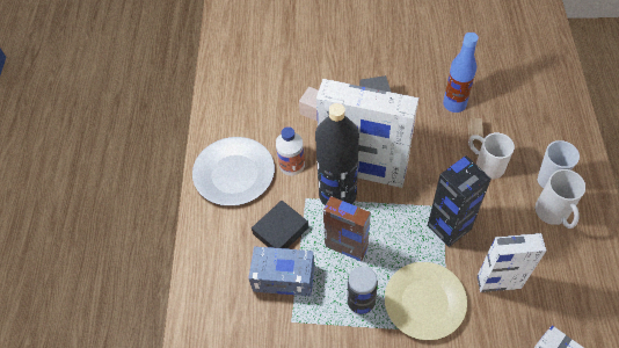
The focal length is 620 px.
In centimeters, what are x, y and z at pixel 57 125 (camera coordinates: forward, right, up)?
(268.7, -104.9, 19.9)

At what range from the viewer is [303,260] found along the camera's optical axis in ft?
4.179

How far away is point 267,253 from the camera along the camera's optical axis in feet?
4.220

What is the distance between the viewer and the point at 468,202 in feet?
3.950

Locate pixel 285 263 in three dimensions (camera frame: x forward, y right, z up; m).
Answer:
(1.272, -0.047, -0.184)

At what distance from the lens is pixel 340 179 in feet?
4.275

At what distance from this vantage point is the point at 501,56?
1.647 meters

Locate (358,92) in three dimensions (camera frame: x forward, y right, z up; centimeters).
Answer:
(125.9, 10.1, 16.5)

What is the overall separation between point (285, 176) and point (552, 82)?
2.427 feet

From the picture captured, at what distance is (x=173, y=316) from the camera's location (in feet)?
4.265

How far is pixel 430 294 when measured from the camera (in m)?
1.291

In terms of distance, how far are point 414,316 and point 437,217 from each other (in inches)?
8.46

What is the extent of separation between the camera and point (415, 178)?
4.769 ft

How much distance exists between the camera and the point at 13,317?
2.237 m

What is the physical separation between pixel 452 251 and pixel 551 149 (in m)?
0.323
